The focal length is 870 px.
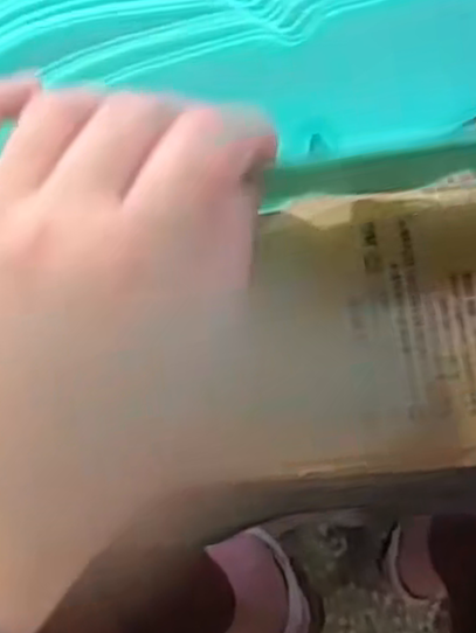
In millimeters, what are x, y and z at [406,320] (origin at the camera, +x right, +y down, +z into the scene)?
(62, 1, 321)

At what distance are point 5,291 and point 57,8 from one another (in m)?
0.150

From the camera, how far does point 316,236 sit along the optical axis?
33.0 centimetres

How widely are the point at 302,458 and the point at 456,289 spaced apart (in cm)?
8.4

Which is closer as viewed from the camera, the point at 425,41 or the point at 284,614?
the point at 425,41

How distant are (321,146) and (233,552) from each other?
0.540m

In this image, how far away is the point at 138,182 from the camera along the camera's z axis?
22.2 centimetres

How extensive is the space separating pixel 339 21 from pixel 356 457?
0.516 ft

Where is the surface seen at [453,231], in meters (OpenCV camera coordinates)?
(0.082, -0.032, 0.327)

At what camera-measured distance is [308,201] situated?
334 millimetres

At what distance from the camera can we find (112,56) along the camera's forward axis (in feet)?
1.016

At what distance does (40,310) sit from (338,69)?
0.159 metres

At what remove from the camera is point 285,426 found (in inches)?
12.47

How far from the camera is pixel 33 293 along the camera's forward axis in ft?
0.707

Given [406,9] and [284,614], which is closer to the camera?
[406,9]

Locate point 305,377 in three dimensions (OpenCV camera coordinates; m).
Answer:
(0.025, 0.022, 0.318)

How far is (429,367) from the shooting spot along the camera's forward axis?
317 millimetres

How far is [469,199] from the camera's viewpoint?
0.329 meters

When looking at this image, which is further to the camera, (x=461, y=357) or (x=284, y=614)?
(x=284, y=614)

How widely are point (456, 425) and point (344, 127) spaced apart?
11.7 cm

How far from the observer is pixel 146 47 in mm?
310
